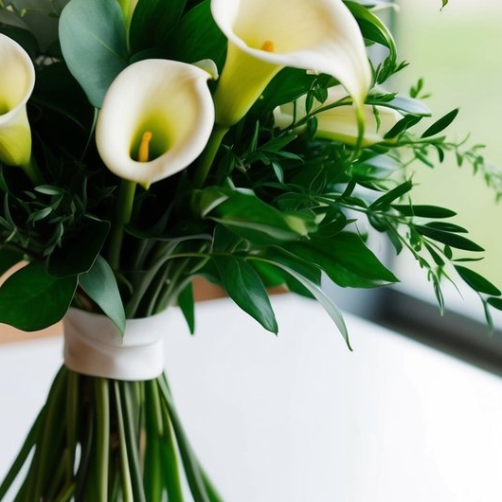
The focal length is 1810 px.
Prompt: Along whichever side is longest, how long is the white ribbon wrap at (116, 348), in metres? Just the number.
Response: 0.062

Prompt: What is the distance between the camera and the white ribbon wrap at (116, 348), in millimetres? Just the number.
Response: 1129

